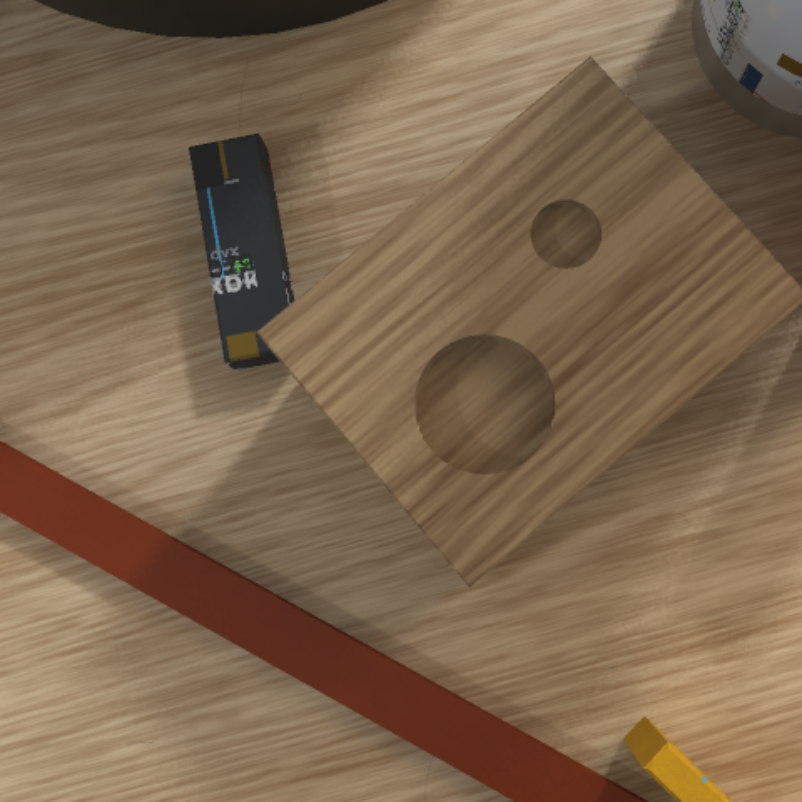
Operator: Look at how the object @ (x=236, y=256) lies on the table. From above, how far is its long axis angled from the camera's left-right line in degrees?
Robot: 79 deg.
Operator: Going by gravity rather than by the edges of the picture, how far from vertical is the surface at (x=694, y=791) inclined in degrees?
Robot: 90 deg.
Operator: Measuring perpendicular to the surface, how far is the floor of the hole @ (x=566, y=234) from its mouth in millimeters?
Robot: 5 millimetres.
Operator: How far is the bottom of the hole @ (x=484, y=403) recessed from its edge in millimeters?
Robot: 8 millimetres.
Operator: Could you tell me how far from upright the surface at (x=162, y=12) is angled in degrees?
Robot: 4 deg.
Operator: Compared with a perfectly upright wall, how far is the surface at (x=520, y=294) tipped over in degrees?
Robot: 90 deg.
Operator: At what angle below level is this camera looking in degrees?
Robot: 81 deg.
